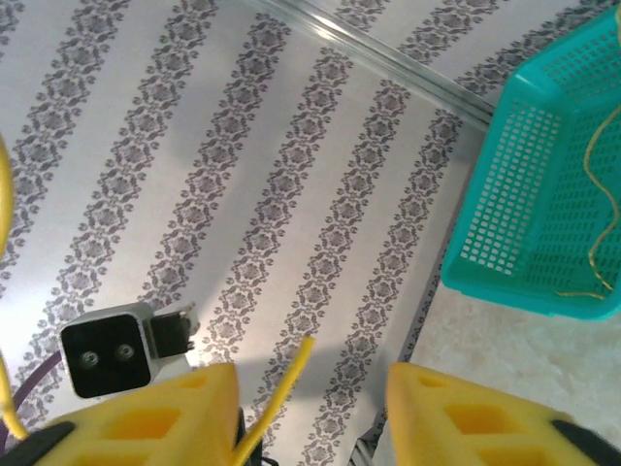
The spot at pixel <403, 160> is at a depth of 78.5 centimeters.
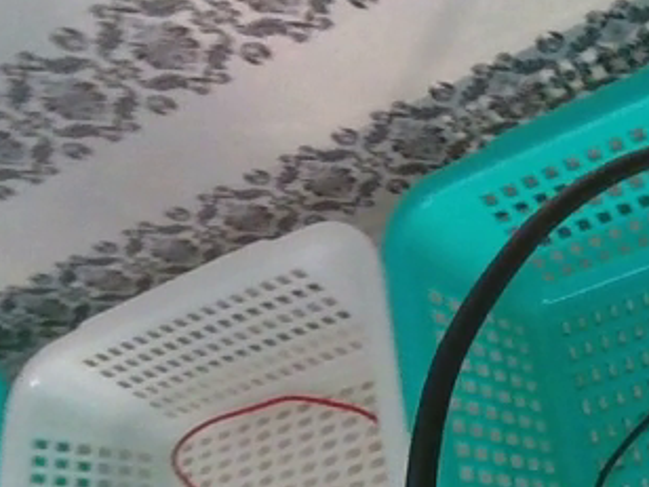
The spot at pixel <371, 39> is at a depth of 38.9 centimeters.
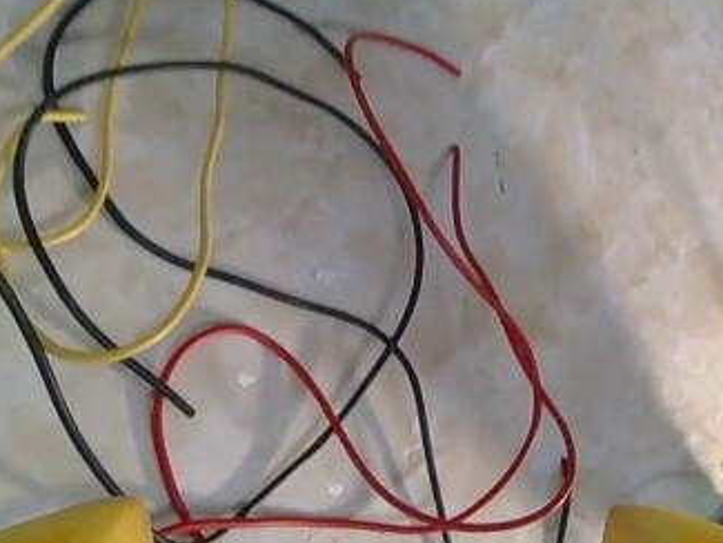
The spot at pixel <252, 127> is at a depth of 32.1 centimeters.
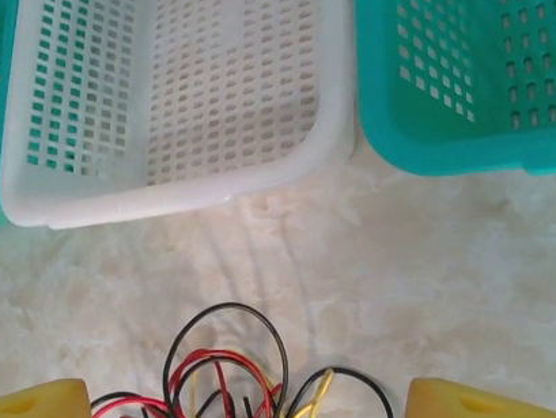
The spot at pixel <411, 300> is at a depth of 31.3 centimeters.
